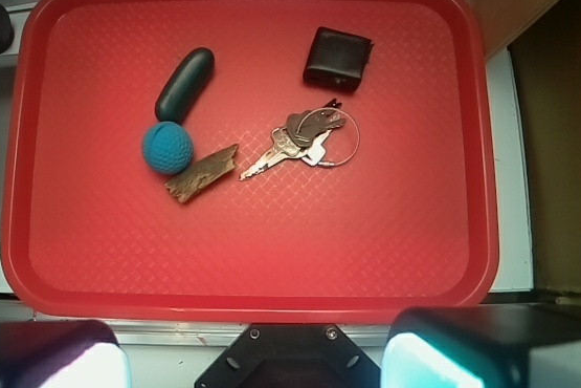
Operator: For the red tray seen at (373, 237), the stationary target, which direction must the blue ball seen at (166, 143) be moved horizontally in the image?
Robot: Right.
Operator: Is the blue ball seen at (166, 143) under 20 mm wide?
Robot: No.
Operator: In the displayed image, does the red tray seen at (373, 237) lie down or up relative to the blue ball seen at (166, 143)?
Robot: Down.
